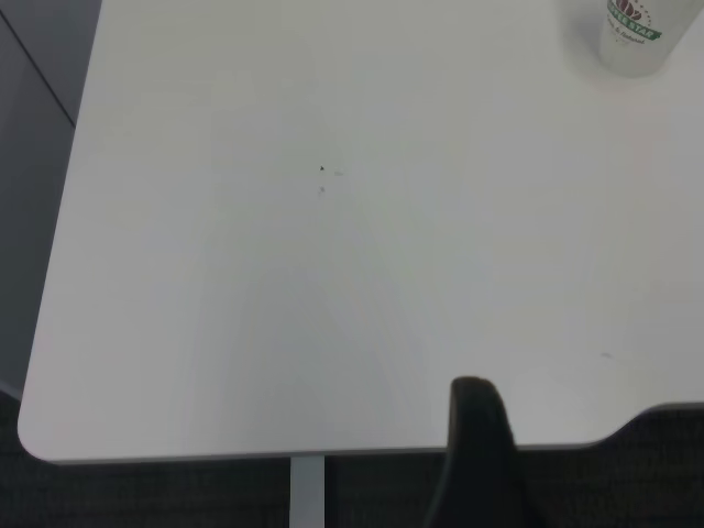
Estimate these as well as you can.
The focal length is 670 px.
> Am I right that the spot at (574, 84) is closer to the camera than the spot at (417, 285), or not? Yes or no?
no
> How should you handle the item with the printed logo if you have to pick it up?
Grip it gently around its sides and keep it upright, so you don't crush it or spill anything inside.
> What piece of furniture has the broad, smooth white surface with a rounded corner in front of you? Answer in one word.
Table
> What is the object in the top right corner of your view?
It is a pale cup with a logo printed on it, partly cut off by the edge of the picture.
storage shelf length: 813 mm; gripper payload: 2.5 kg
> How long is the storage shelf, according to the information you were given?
813 mm
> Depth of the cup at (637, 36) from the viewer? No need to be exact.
roughly 55 cm
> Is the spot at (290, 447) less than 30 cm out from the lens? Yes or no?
no
